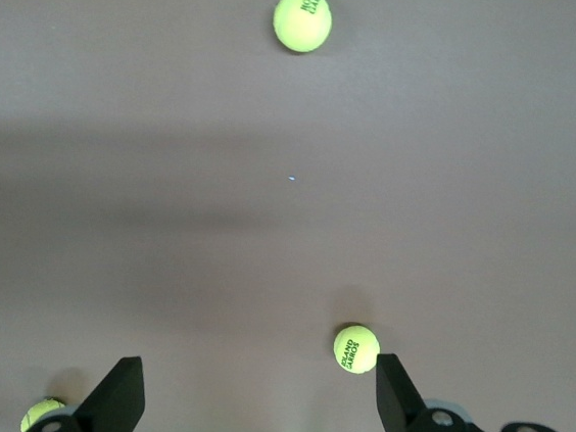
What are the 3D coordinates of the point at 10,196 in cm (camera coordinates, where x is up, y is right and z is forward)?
(2.8, -40.3, 56.7)

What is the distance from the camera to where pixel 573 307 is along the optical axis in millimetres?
618

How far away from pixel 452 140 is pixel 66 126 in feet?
1.746

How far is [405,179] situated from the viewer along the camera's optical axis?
1.837ft

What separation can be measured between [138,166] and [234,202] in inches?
5.64

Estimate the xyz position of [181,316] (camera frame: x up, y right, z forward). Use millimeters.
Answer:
(-158, -168, 621)

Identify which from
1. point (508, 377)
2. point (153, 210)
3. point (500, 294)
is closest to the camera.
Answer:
point (153, 210)

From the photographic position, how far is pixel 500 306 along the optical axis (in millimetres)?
617

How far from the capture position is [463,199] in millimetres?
568

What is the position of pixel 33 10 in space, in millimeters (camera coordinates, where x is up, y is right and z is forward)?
(262, -325, 498)

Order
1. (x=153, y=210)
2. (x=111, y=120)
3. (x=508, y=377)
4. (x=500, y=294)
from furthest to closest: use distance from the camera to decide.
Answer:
(x=508, y=377) → (x=500, y=294) → (x=153, y=210) → (x=111, y=120)

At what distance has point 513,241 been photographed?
1.924 feet

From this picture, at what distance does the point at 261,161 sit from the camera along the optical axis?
55.2 centimetres

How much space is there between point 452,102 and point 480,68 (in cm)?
5.4

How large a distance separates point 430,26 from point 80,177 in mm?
517

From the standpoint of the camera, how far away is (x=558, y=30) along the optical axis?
19.87 inches

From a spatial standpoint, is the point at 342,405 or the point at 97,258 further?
the point at 342,405

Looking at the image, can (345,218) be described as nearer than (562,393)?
Yes

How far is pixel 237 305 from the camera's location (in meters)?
0.615

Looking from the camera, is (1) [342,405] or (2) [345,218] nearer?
(2) [345,218]

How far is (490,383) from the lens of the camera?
0.658m

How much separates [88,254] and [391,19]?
0.540m

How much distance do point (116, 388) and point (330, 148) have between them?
1.514 feet
